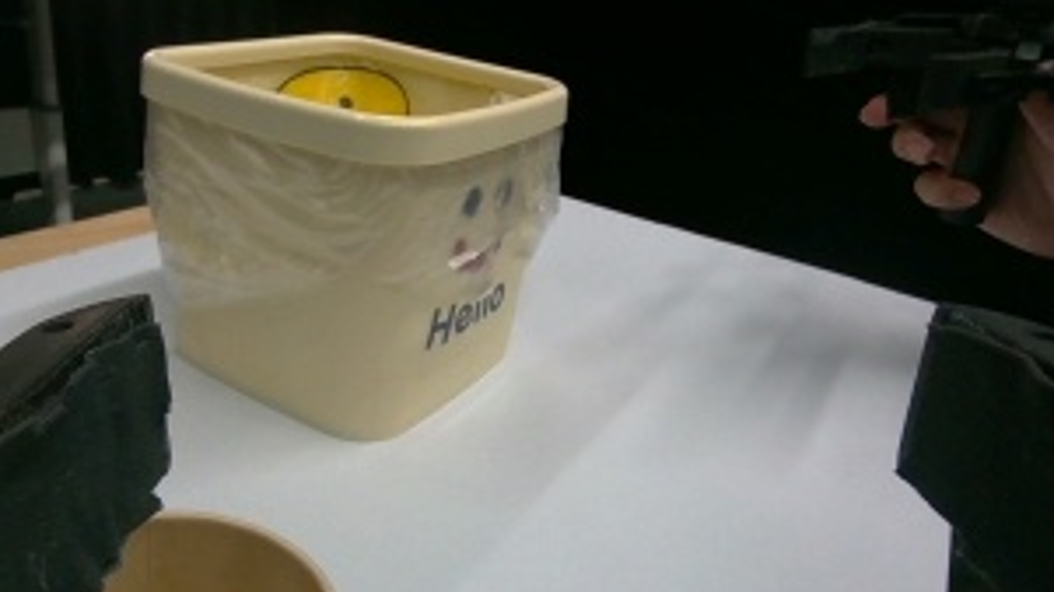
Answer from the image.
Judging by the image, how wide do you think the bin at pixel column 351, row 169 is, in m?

Just about 0.187m.

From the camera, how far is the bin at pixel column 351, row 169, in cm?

Depth: 28.5cm.

